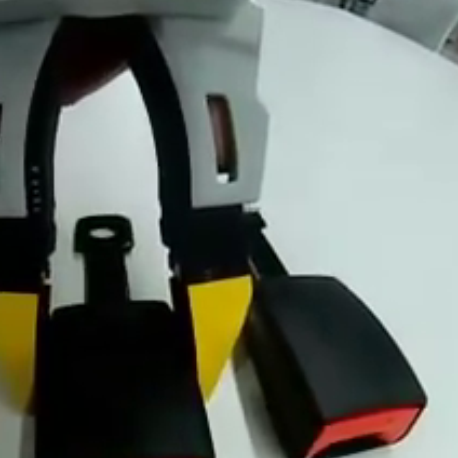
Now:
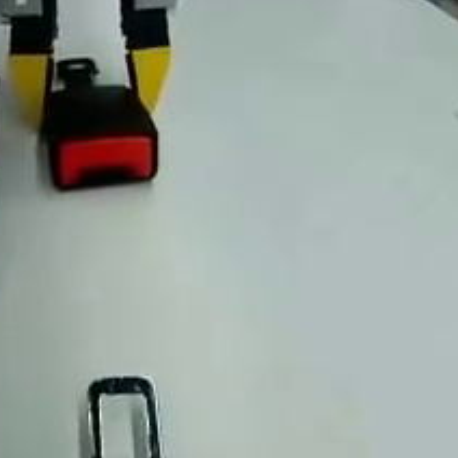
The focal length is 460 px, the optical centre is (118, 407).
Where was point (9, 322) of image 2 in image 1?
out of view
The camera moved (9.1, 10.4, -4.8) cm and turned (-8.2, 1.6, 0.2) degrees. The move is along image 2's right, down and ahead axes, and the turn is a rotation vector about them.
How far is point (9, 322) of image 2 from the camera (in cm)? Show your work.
Same point in image 1: out of view, so can't triangulate
Depth ≈ 17.5 cm
